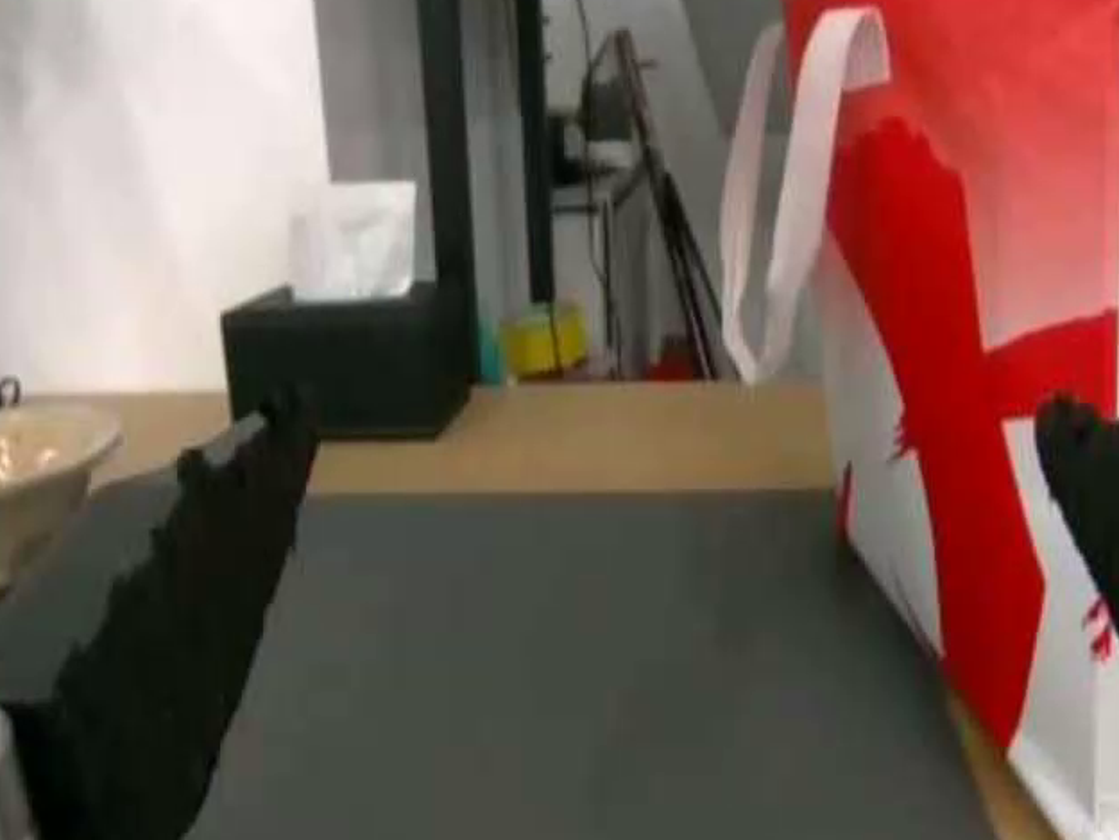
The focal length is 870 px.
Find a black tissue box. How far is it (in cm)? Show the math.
Pixel: (384, 369)
Edges: (226, 367), (473, 358)
Apparent size = √((473 - 226)² + (367 - 358)²) = 247 px
Actual size ≈ 22.9 cm
Depth = focal length · actual size / apparent size = 870 · 22.9 / 247 = 80.7 cm
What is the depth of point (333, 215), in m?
0.840
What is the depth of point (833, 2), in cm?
36.1
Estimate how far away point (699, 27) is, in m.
2.043
